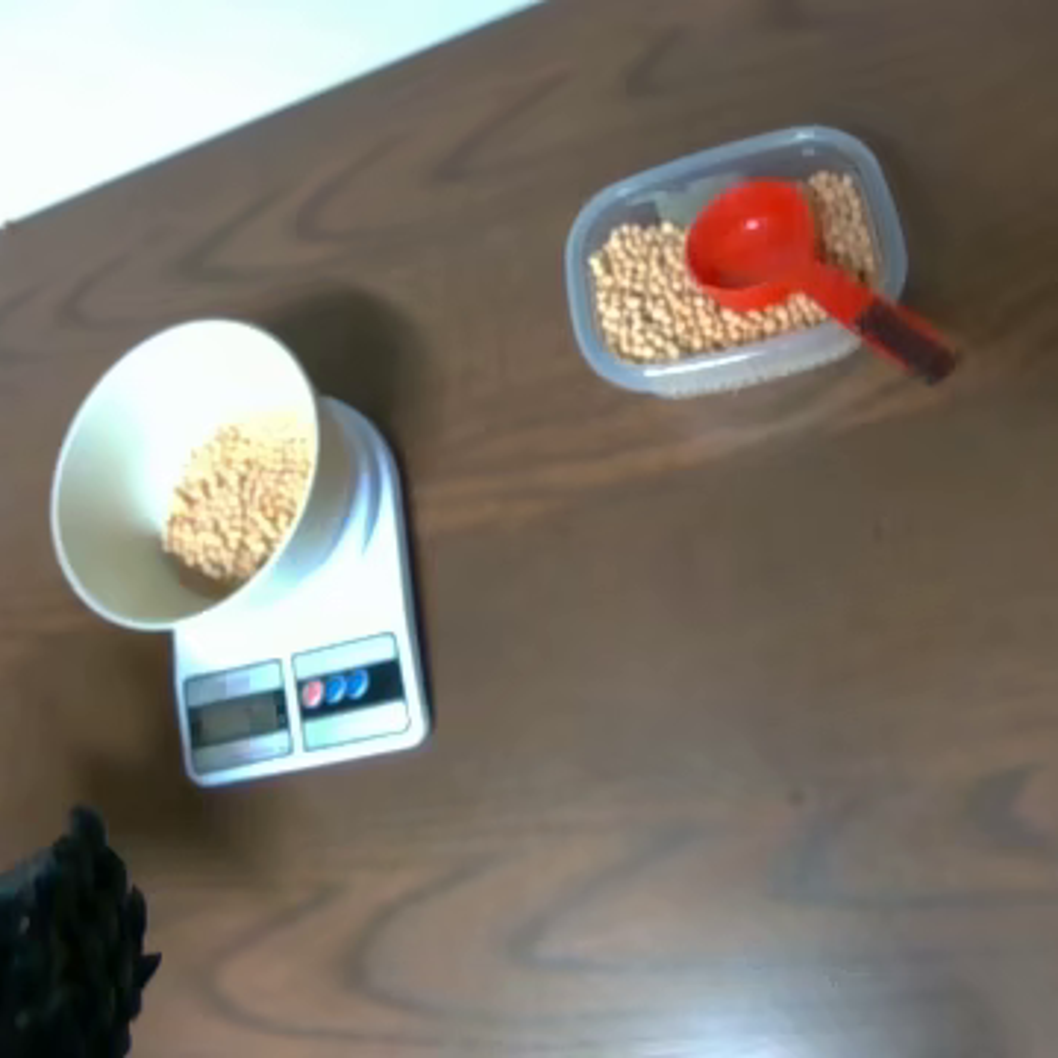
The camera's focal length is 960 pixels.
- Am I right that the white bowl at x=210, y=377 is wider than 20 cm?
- No
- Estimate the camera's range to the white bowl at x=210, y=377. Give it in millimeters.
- The camera is 546 mm from the white bowl at x=210, y=377.
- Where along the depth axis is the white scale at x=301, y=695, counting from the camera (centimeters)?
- Around 53.5 cm.
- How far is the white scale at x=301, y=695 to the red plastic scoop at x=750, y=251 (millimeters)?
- Roughly 340 mm in a straight line.
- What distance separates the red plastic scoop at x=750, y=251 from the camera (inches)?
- That's 18.8 in.
